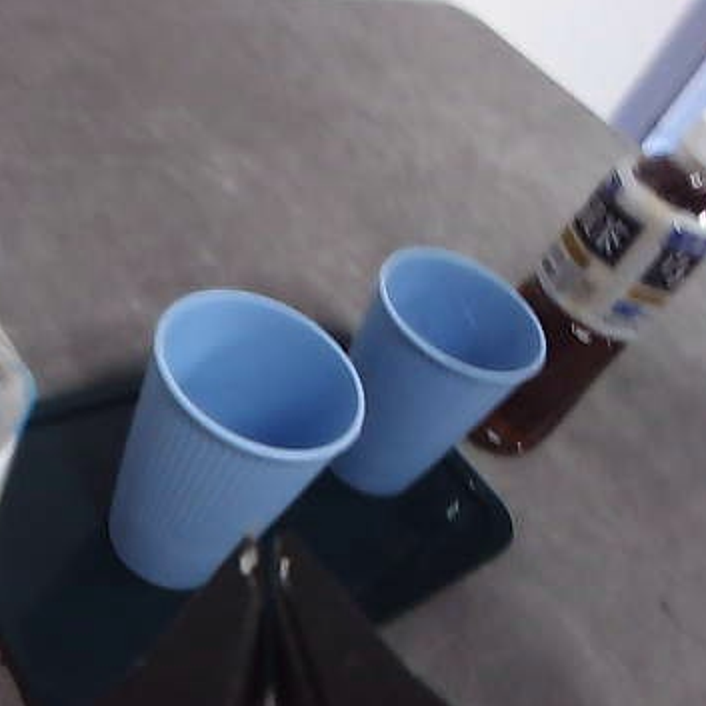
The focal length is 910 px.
**Whats the length of the blue cup at (251, 397)
A rough figure will do. Reply in plain English.**
It comes to about 12 centimeters.

**How far into the scene is the blue cup at (251, 397), counting from the camera? A rough figure will do. Reply in plain English.**
That's 39 centimeters.

